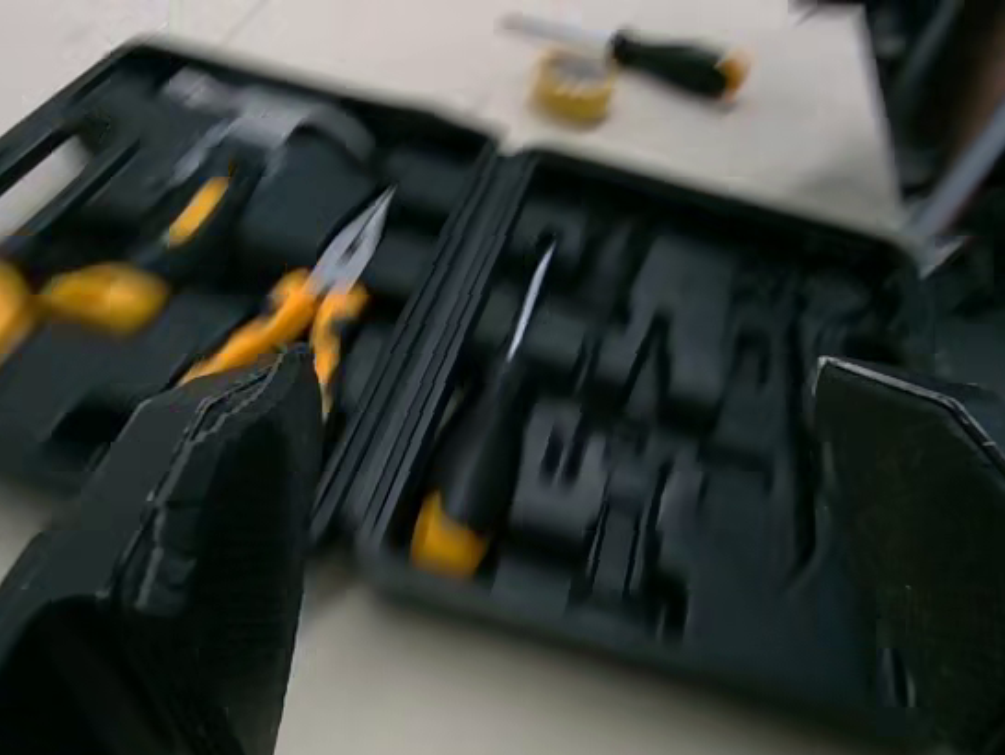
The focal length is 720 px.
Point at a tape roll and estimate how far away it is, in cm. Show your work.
Location: (573, 83)
Endpoints: (535, 78), (611, 95)
Apparent span = √((611 − 535)² + (95 − 78)²) = 78 px
True span ≈ 4.7 cm
Distance = focal length × true span / apparent span = 720 × 4.7 / 78 = 43.4 cm
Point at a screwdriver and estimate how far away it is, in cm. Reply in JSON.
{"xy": [475, 477], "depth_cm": 23.5}
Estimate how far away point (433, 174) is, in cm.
33.5
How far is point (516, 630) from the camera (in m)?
0.214
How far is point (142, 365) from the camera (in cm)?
24.7
